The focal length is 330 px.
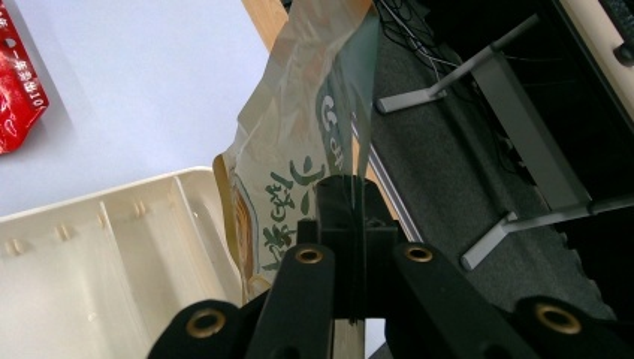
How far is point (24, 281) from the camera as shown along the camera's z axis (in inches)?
8.47

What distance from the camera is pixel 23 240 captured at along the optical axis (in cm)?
21.3

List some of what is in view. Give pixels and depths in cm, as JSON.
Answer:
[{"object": "red packet", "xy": [20, 90], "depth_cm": 23.7}, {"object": "box", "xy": [91, 262], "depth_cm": 23.6}]

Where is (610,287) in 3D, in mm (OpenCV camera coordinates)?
(1631, 601, 1792)

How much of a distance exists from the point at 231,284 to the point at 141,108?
178 mm

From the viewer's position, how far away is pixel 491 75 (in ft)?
4.734

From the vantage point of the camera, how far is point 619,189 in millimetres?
1421

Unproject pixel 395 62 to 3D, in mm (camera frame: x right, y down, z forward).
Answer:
(404, -602, 1663)

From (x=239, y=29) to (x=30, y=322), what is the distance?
33.1cm

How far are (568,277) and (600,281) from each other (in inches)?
7.35

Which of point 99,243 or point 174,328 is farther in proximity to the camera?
point 99,243

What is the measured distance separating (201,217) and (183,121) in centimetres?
9.6

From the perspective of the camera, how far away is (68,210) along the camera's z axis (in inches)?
8.14

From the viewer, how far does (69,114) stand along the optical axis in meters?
0.264

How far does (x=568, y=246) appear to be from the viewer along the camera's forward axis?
1886 millimetres

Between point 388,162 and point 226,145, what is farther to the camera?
point 388,162

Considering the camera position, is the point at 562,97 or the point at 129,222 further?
the point at 562,97

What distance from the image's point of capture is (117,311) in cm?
23.4
